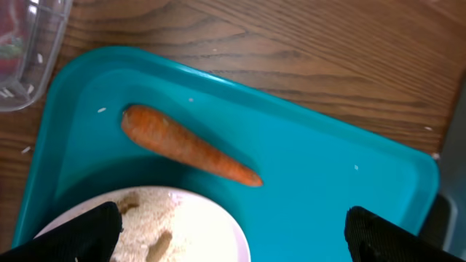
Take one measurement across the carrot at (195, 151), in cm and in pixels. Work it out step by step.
Physical span ≈ 12.6 cm
Edges: (124, 116), (261, 184)
Span in pixels = √((261 − 124)² + (184 − 116)²) = 153 px
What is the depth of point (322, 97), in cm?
23.3
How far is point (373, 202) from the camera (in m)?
0.28
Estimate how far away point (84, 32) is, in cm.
16.3
